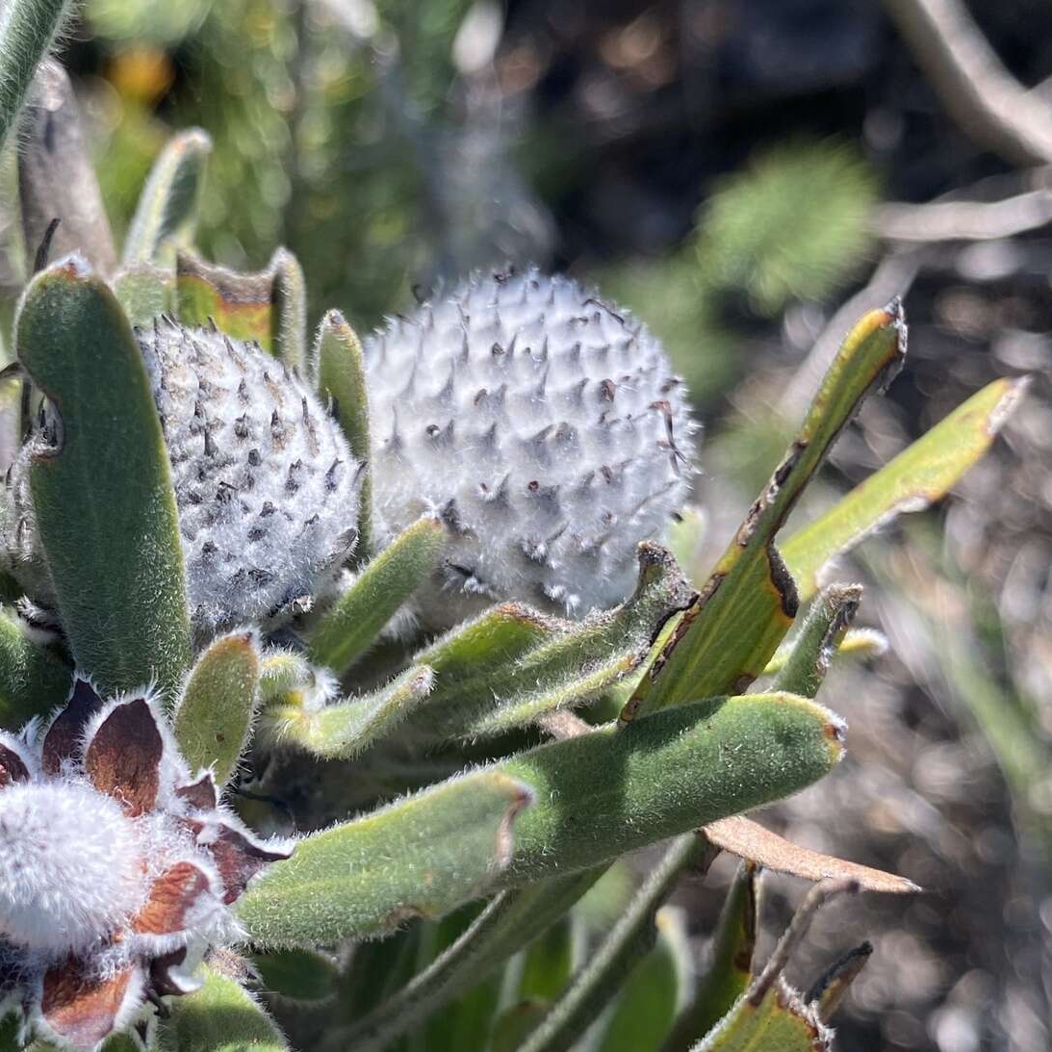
**How wide should I open the fingers to get around the white woolly cone at column 527, row 439?
a: 5.3 cm
b: 3.0 cm**
b: 3.0 cm

**how wide would u say the narrow elongated leaf at column 104, row 488 is
Use cm.**
1.0 cm

**Which object, the spiky cone head at column 72, row 872 or the white woolly cone at column 527, row 439, has more distance to the camera?
a: the white woolly cone
b: the spiky cone head**
a: the white woolly cone

**What's the range from the camera to the narrow elongated leaf at column 104, row 488?
a: 16.5 cm
b: 30.7 cm**
a: 16.5 cm

